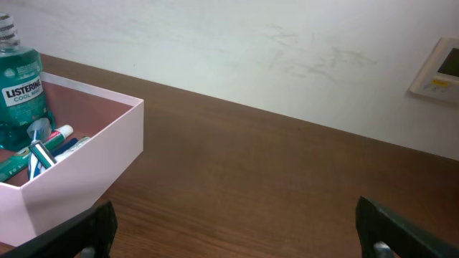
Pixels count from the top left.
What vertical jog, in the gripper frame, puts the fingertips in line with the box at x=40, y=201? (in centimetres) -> It's 7 centimetres down.
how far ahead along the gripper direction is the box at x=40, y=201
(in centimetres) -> 8 centimetres or so.
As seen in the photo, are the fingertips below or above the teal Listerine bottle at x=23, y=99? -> In the photo, the fingertips are below the teal Listerine bottle at x=23, y=99.
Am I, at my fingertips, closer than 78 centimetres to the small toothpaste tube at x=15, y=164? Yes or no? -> yes
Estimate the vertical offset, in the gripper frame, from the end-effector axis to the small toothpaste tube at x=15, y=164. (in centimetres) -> It's 9 centimetres down in the gripper's frame.
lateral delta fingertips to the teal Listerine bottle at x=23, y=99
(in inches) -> I'd say 11 inches left.
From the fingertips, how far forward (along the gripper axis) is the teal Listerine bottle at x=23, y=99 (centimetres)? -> Roughly 22 centimetres.
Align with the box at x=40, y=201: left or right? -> left
